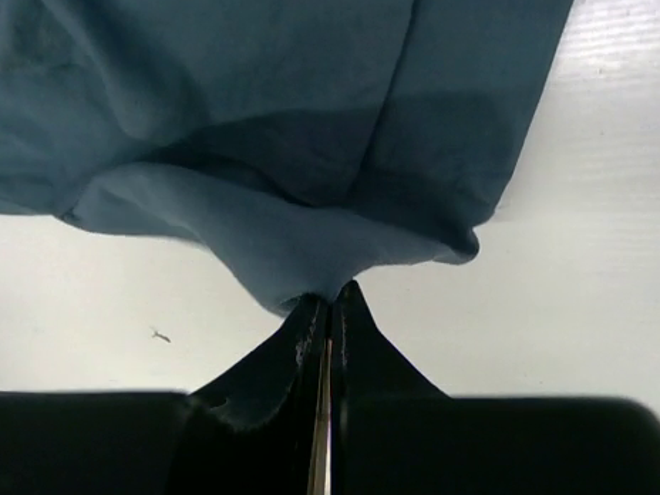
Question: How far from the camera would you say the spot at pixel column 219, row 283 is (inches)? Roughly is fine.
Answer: Roughly 14 inches from the viewpoint.

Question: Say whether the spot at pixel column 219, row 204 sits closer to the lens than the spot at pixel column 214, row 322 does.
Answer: Yes.

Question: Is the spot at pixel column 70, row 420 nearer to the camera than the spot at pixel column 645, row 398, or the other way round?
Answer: The spot at pixel column 70, row 420 is closer.

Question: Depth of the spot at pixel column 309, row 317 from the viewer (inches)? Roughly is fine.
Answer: The spot at pixel column 309, row 317 sits about 4 inches away.

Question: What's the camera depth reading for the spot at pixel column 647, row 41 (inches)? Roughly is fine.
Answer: It's 8 inches away.

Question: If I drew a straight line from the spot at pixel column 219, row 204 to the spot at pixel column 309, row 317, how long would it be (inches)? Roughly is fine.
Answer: 6 inches or so.

